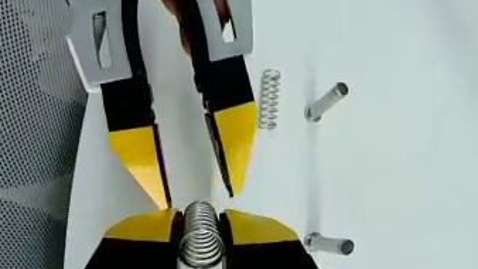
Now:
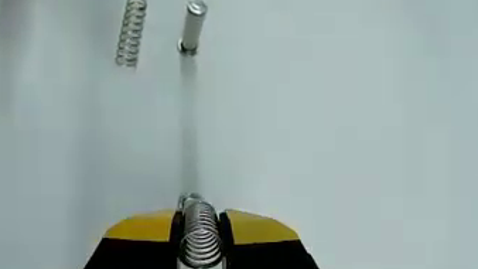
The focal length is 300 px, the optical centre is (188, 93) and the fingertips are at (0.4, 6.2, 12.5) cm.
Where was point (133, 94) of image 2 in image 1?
[274, 154]
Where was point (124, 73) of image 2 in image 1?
[266, 135]
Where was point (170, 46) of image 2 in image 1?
[299, 113]
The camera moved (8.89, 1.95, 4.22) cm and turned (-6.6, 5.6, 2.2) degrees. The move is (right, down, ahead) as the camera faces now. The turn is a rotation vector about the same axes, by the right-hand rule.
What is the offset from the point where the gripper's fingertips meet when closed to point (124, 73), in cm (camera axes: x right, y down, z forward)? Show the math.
In image 1: (266, 135)
Lens distortion: small
With the camera's turn undone = (266, 135) rotated by (6.6, -5.6, -2.2) degrees = (236, 97)
Shift in x = 236 − 124 = 112 px
Pixels from centre = 236 − 188 = 48 px
Depth = (focal length × move right − pixels from centre × move ahead) ÷ shift = (300 × 8.89 − 48 × 4.22) ÷ 112 = (2667 − 202.56) ÷ 112 = 2464.44 ÷ 112 = 22.0 cm
Right of the camera = (x − centre x) × depth ÷ focal length = (124 − 188) × 22.0 ÷ 300 = -4.7 cm
Down from the camera = (y − centre y) × depth ÷ focal length = (73 − 93) × 22.0 ÷ 300 = -1.5 cm
Offset = (right, down, depth) − fingertips = (-4.7, -1.5, 22.0) − (0.4, 6.2, 12.5) = (-5.1, -7.7, 9.5) cm
If I closed now, would that point be between the fingertips? no
